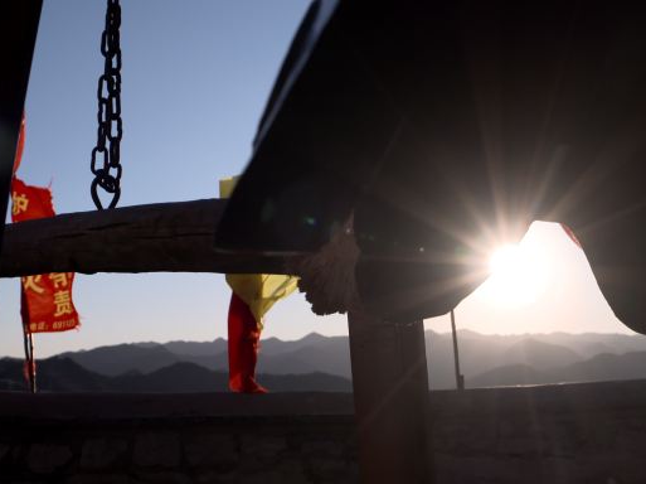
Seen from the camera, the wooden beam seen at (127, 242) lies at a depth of 189 cm.
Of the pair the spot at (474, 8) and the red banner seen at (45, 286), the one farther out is the red banner seen at (45, 286).
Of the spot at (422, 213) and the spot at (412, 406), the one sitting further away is the spot at (412, 406).
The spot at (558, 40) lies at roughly 122 cm from the camera.
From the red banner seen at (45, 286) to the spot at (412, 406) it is 336 cm.
